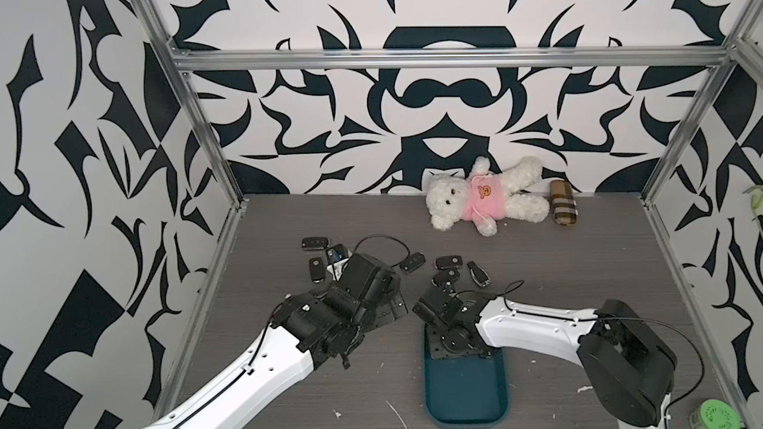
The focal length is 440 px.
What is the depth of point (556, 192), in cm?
120.6
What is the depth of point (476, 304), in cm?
68.2
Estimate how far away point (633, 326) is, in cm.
52.7
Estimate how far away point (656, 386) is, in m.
0.51
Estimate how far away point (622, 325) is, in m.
0.52
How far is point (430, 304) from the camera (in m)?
0.73
